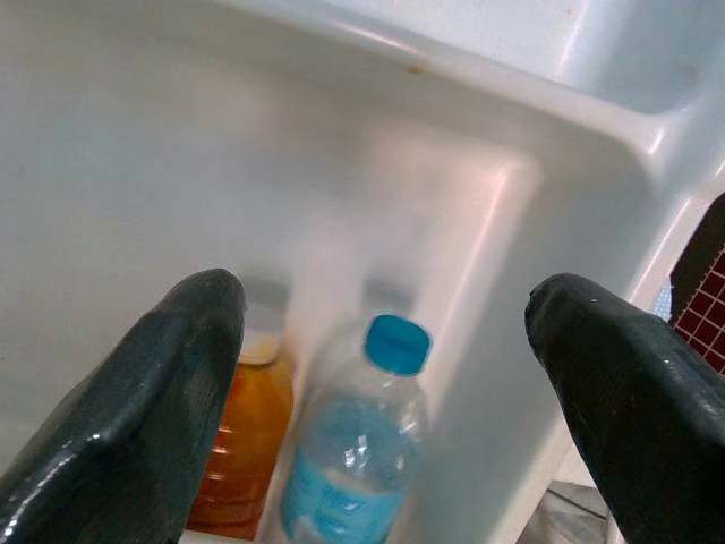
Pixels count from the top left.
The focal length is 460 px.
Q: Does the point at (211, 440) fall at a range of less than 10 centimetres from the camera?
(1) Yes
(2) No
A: 1
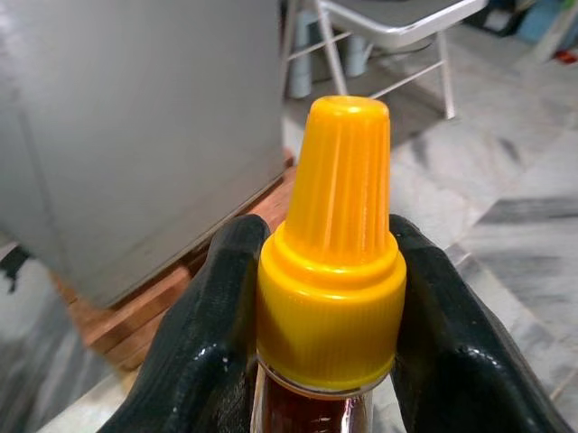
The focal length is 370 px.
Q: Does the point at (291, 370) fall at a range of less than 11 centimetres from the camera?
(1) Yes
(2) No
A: 1
